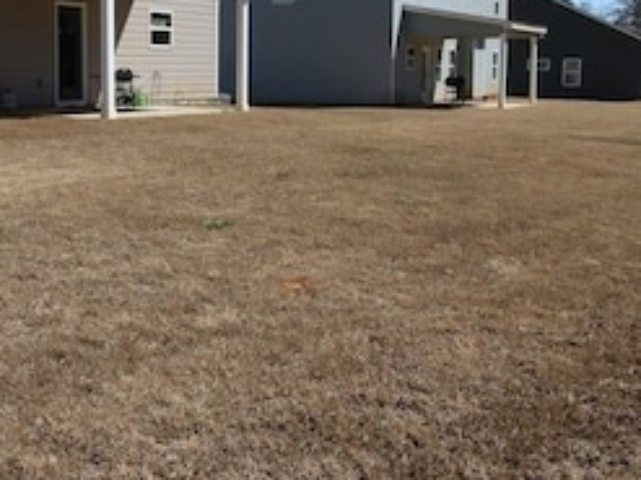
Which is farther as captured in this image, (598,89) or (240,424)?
(598,89)

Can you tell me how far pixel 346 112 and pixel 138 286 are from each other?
1869 centimetres

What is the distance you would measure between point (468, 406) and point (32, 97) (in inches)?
627

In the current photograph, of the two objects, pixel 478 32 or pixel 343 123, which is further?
pixel 478 32

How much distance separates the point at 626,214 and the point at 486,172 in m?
2.73

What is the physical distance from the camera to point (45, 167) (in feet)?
34.4

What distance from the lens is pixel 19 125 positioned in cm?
1497

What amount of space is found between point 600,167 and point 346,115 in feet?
31.9

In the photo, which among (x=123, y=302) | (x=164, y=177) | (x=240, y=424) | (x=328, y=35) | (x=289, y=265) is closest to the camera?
(x=240, y=424)

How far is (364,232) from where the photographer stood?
792 cm

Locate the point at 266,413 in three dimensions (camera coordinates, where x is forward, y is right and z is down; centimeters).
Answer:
(405, -24, 72)

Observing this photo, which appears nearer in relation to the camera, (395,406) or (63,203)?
(395,406)

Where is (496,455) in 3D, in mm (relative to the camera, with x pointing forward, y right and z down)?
(3889, 653, 815)

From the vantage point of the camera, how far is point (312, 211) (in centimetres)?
871

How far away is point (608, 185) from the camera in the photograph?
11988 millimetres

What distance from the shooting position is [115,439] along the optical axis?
3.66 m

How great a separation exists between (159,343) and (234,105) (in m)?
19.9

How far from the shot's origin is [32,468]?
3.36 metres

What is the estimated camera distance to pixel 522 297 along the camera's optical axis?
20.6ft

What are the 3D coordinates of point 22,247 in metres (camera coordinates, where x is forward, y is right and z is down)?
(6.55, -2.10, 0.06)

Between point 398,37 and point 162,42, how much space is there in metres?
10.5

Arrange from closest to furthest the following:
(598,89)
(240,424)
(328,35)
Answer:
(240,424), (328,35), (598,89)

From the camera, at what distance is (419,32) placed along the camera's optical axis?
101 ft
